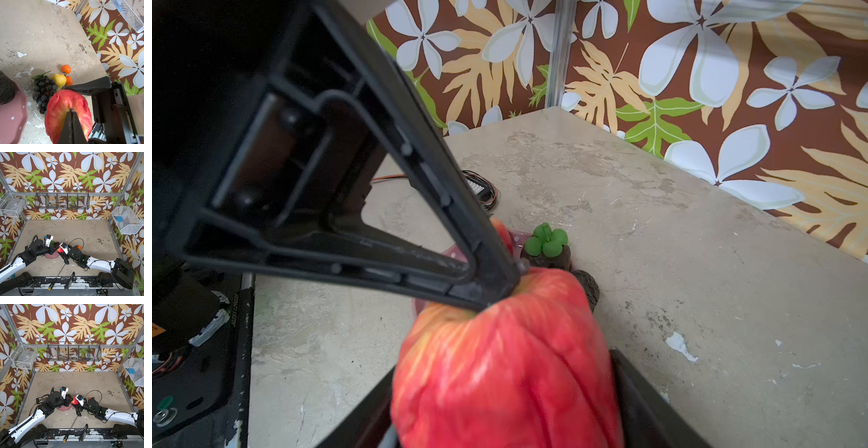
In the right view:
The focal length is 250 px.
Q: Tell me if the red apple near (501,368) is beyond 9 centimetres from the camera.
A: No.
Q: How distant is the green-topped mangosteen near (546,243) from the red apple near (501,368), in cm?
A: 21.8
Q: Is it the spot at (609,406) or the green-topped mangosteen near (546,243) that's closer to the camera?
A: spot at (609,406)
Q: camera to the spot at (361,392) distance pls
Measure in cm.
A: 23.7
